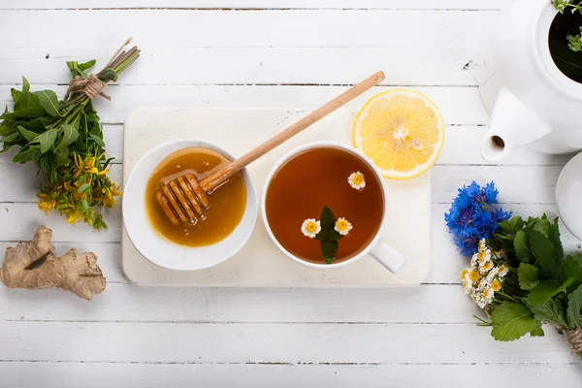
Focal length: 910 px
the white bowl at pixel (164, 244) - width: 9 centimeters
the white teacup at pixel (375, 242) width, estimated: 8 centimeters
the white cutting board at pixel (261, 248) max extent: 23 centimeters
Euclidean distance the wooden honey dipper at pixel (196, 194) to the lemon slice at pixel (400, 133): 15 centimeters
